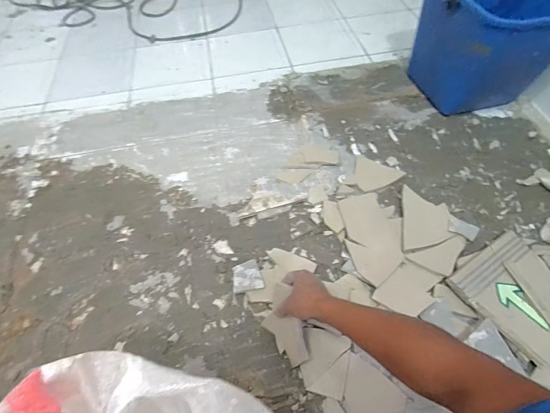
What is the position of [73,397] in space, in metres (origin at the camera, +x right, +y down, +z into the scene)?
(-0.243, 0.230, 0.409)

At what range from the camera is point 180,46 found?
1378mm

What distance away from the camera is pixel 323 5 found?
61.35 inches

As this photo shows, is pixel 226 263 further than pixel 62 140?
No

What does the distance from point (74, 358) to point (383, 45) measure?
1.401 meters

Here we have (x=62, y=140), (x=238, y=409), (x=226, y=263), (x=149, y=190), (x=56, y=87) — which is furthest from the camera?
(x=56, y=87)

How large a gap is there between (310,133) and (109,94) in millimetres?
744

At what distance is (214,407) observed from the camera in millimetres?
460

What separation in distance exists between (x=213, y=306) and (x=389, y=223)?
45.6 cm

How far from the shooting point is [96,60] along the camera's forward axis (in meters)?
1.360

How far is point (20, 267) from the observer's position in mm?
822

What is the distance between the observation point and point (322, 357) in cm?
65.8

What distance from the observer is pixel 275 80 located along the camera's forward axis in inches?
48.51

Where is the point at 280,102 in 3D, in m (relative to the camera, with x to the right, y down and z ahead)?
(0.020, -0.351, 1.148)

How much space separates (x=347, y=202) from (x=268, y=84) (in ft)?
1.965

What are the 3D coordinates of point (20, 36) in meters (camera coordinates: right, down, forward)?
(-1.127, -0.753, 1.500)

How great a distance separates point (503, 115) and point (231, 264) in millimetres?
974

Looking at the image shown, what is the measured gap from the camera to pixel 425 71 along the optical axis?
3.537 ft

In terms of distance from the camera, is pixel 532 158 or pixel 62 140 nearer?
pixel 532 158

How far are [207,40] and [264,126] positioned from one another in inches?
22.88

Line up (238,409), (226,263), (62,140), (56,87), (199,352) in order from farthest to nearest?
(56,87) → (62,140) → (226,263) → (199,352) → (238,409)

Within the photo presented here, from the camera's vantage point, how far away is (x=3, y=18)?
161.5 centimetres
